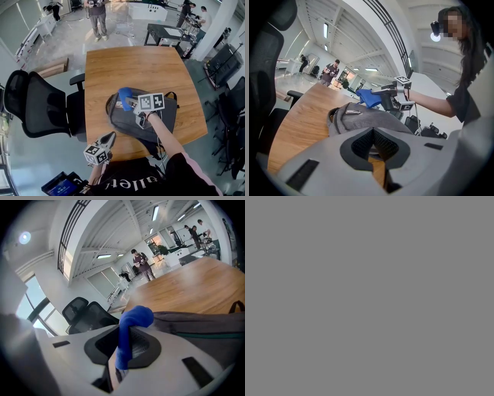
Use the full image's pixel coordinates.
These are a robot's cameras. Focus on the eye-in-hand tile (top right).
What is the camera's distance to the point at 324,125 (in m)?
0.18

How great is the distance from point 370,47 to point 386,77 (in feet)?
6.95

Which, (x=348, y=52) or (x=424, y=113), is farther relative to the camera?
(x=348, y=52)

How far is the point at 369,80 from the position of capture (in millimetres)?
5219

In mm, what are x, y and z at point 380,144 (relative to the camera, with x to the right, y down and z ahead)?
(13, 74, 78)

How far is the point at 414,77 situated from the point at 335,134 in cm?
401.0

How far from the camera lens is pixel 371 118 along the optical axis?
0.764ft

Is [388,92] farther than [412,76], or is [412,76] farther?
[412,76]

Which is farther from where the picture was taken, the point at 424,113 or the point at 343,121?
the point at 424,113

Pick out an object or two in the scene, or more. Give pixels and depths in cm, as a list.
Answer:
- backpack [360, 118]: 20.9 cm
- cloth [368, 98]: 24.4 cm

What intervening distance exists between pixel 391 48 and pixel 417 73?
2.50 m

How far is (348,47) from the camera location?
236.7cm

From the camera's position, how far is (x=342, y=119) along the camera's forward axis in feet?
0.60

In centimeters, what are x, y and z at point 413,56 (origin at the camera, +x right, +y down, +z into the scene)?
(266.8, -277.1, 282.2)

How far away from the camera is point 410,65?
10.110 feet

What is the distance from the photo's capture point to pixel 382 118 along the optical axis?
0.26m

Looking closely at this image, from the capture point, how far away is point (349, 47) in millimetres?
2359

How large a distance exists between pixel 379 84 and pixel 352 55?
3067 mm
